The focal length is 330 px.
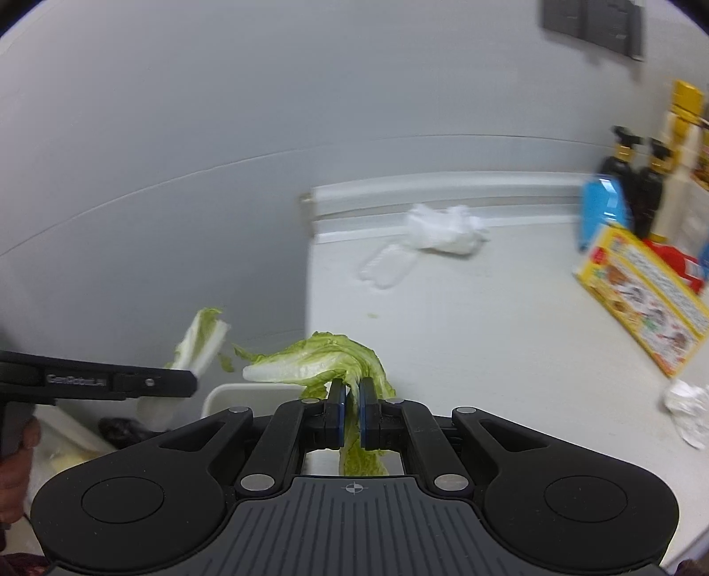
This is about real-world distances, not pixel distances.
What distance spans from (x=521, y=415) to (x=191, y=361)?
0.254 metres

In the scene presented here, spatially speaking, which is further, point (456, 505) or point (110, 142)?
point (110, 142)

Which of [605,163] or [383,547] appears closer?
[383,547]

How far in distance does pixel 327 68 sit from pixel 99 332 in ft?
1.901

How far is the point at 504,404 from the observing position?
226 mm

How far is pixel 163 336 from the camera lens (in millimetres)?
505

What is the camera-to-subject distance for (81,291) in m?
0.410

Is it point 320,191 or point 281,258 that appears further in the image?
point 281,258

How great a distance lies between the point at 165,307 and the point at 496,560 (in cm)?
53.2

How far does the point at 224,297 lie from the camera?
0.459 meters

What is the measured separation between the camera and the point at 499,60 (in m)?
0.258

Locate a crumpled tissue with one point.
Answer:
(687, 410)

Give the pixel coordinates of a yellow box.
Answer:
(643, 288)

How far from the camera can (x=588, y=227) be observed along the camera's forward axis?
1.040 ft

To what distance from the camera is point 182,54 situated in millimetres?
223

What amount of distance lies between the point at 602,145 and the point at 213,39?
1.627 feet

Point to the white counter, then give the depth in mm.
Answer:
(488, 332), 274 mm

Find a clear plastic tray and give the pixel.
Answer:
(388, 266)

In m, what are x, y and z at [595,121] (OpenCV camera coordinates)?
(0.319, -0.242, 0.302)

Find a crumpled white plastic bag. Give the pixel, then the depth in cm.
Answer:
(443, 228), 32.7 cm

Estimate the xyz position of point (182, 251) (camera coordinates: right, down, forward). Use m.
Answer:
(-0.231, -0.070, 0.393)

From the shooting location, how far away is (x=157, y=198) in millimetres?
335

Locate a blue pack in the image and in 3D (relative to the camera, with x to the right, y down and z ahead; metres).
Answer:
(601, 208), at (0.289, -0.112, 0.299)
